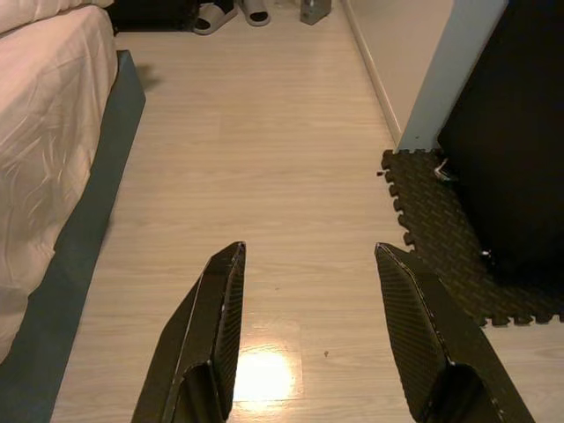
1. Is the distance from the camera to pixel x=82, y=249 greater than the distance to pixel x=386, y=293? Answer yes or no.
Yes.
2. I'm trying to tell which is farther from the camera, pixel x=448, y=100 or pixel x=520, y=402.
That would be pixel x=448, y=100.
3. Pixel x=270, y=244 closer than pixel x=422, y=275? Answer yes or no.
No.
